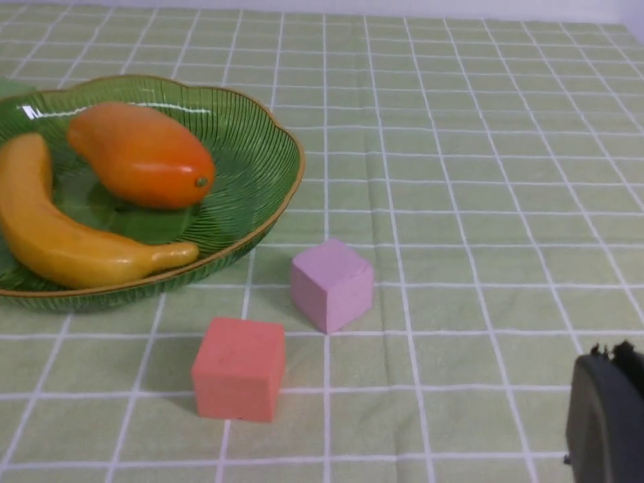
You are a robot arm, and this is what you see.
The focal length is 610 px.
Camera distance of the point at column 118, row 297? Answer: About 34.3 cm.
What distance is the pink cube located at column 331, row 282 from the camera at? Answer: About 33.9 cm.
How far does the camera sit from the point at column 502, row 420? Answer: About 30.7 cm.
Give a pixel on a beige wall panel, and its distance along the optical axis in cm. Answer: Not in frame.
